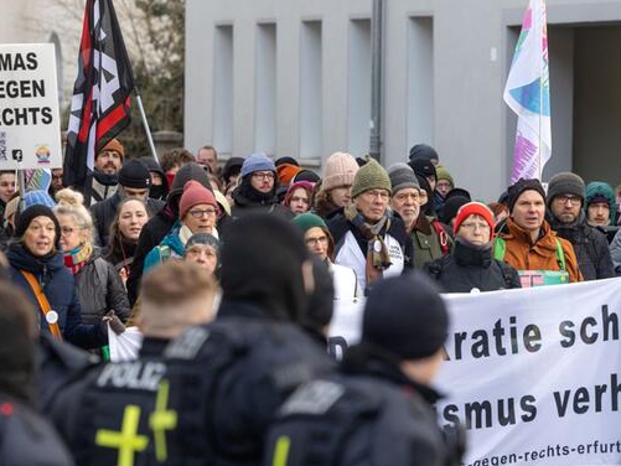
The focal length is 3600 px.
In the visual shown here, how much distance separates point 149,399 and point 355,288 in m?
7.87

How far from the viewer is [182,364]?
29.9ft

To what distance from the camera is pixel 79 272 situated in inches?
703

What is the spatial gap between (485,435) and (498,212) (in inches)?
286

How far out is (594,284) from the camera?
58.9 ft

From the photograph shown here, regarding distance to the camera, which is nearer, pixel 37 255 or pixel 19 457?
pixel 19 457

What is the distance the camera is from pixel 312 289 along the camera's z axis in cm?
961

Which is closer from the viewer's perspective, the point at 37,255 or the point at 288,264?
the point at 288,264

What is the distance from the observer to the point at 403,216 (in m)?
19.7

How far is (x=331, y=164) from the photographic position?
21.4m

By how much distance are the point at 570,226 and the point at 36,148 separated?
4405 millimetres

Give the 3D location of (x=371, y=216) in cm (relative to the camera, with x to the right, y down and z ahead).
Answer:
(32, -9, 1875)

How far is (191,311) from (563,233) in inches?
409

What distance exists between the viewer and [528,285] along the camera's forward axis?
18.8 meters

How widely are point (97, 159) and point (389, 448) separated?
19.9 metres

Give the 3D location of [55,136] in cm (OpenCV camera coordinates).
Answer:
(-166, -62, 2339)

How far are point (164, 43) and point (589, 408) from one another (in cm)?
5745

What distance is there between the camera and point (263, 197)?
75.5 feet

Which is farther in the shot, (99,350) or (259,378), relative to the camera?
(99,350)

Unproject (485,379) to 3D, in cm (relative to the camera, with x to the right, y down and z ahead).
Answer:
(86, 72, 1768)

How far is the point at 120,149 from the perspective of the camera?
2832 cm
